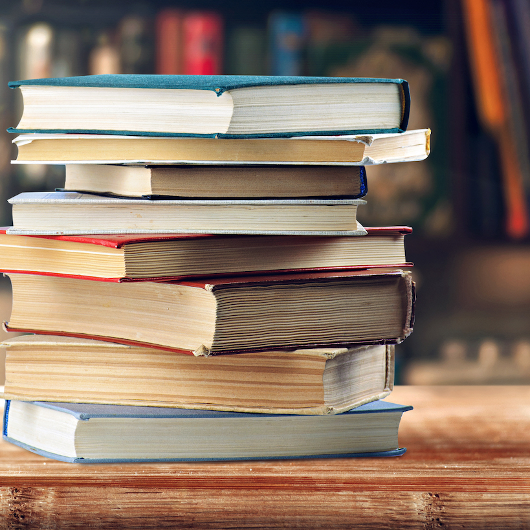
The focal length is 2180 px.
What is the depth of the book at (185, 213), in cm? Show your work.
Edge pixels: (12, 211), (356, 211)
True span ≈ 20.8 cm
Apparent span = 356 - 12 = 344 px
Distance from the camera = focal length × true span / apparent span = 2180 × 20.8 / 344 = 131.8 cm
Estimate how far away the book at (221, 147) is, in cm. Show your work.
Edge pixels: (17, 150), (429, 145)
True span ≈ 25.0 cm
Apparent span = √((429 - 17)² + (150 - 145)²) = 412 px
Distance from the camera = focal length × true span / apparent span = 2180 × 25.0 / 412 = 132.3 cm
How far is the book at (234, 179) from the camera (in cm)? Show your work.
Edge pixels: (65, 181), (365, 183)
True span ≈ 18.3 cm
Apparent span = √((365 - 65)² + (183 - 181)²) = 300 px
Distance from the camera = focal length × true span / apparent span = 2180 × 18.3 / 300 = 133.0 cm
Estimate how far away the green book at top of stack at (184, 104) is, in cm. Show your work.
Edge pixels: (24, 104), (409, 107)
True span ≈ 23.2 cm
Apparent span = √((409 - 24)² + (107 - 104)²) = 385 px
Distance from the camera = focal length × true span / apparent span = 2180 × 23.2 / 385 = 131.4 cm
